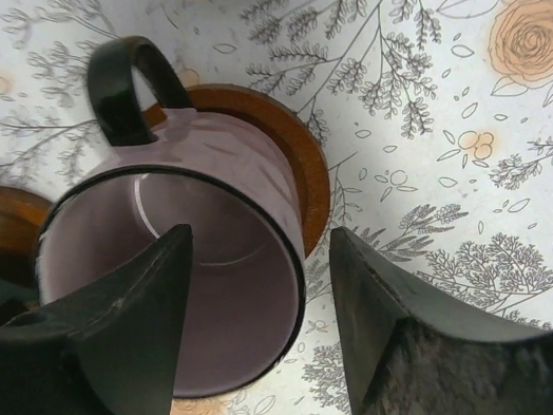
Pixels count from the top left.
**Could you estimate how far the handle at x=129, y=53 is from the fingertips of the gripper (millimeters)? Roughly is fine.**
69 millimeters

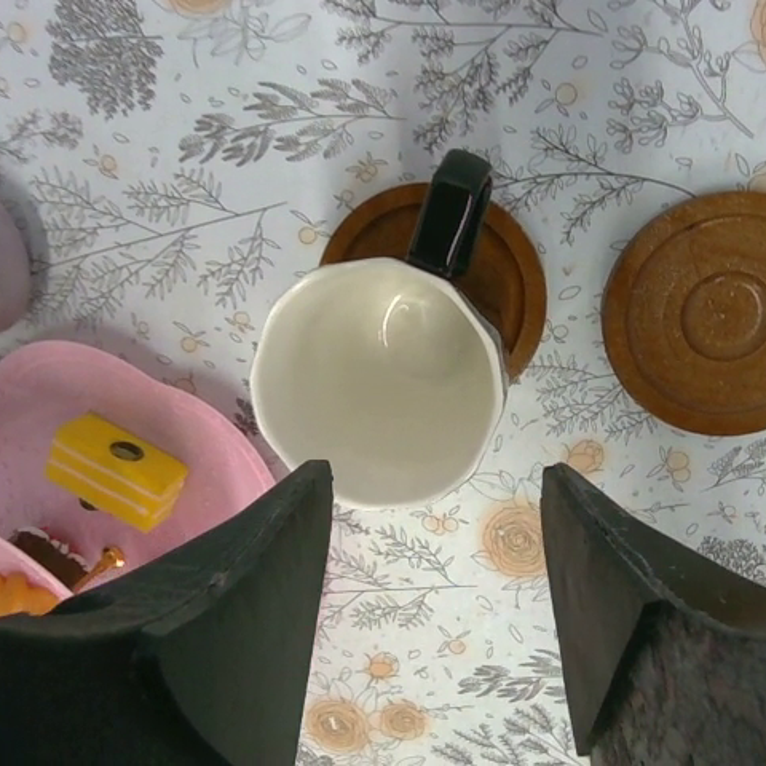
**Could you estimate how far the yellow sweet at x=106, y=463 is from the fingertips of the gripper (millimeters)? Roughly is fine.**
266 millimeters

